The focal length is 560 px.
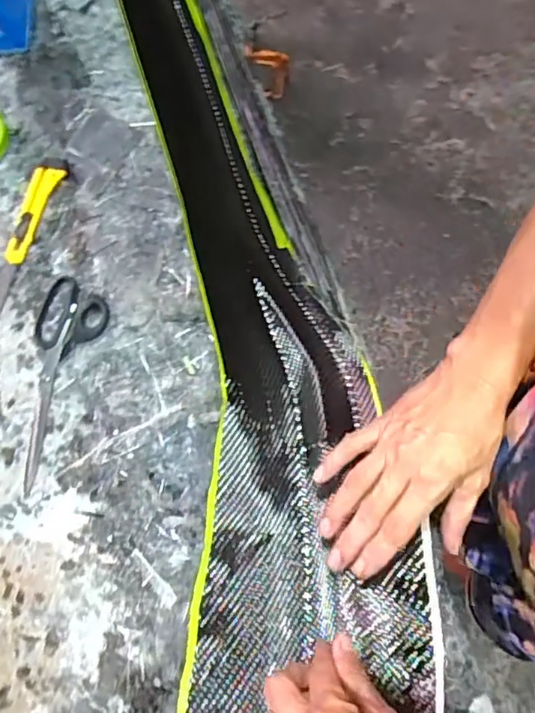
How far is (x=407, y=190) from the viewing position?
1559mm

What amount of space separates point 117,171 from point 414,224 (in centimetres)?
103.2

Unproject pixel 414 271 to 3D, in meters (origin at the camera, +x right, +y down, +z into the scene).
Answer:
(0.390, -0.229, 1.494)

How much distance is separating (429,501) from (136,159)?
1.773ft

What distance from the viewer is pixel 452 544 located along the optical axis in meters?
0.439

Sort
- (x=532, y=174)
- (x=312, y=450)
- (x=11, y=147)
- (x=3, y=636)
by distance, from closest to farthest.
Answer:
(x=312, y=450), (x=3, y=636), (x=11, y=147), (x=532, y=174)

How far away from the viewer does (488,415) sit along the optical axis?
1.346ft

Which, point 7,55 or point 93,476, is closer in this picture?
point 93,476

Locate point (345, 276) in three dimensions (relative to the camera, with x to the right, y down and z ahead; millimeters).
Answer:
(206, -216, 1494)

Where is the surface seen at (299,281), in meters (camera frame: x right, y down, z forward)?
(0.034, -0.081, 0.596)

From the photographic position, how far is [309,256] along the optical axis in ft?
1.928

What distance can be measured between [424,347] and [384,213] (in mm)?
386

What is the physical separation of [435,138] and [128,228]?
4.090ft

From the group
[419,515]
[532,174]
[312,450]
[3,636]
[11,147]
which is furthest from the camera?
[532,174]

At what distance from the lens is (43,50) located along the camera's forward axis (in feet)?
2.429

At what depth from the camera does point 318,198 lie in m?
1.541

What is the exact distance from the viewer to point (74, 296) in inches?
26.40

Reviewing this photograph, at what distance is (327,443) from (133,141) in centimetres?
46.4

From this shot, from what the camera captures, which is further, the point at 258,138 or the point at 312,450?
the point at 258,138

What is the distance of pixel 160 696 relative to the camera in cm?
58.9

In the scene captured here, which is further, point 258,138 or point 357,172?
point 357,172

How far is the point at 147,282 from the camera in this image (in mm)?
666
